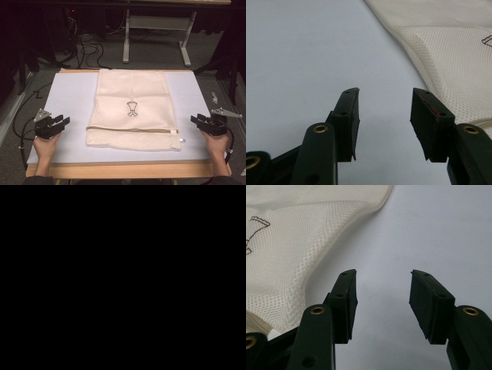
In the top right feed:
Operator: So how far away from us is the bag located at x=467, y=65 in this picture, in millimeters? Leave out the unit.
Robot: 249
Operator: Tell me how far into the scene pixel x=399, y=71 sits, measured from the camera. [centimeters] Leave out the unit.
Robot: 22.9
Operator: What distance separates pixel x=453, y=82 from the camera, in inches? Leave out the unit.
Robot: 8.5
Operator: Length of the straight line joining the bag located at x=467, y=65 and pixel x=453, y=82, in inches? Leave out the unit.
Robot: 2.2
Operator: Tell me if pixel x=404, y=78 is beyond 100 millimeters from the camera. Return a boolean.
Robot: True
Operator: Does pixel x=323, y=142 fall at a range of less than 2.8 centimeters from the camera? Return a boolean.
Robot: False
